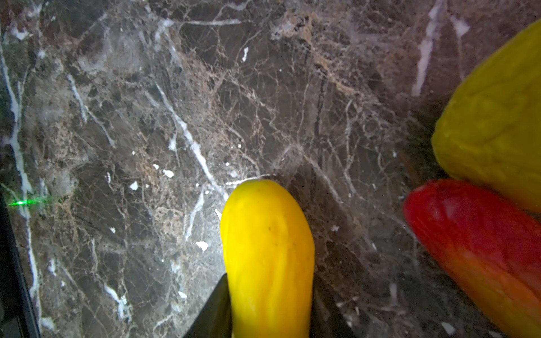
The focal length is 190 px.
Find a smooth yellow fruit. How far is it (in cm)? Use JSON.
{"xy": [269, 250], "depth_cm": 7.7}
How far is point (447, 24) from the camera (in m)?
0.105
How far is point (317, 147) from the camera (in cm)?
11.6
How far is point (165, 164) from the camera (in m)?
0.138
